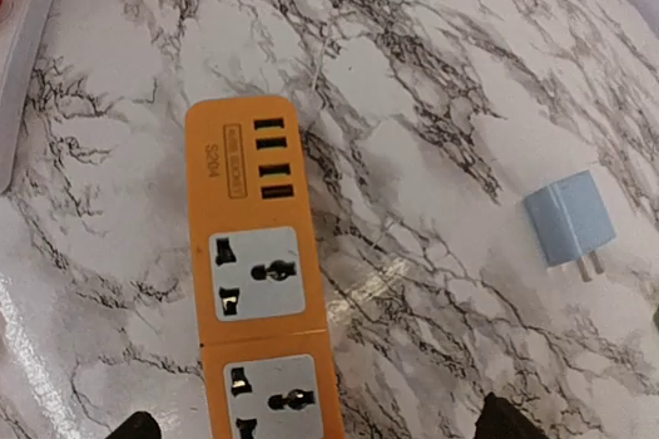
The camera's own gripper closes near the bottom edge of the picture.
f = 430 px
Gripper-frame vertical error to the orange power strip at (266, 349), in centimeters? Go 2.4 cm down.
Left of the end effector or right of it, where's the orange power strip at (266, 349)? I'd say left.
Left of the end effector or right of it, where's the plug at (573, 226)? I'd say right.
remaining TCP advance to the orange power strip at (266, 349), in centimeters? Roughly 5.7 cm.
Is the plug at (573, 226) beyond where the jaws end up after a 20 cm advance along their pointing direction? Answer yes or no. no
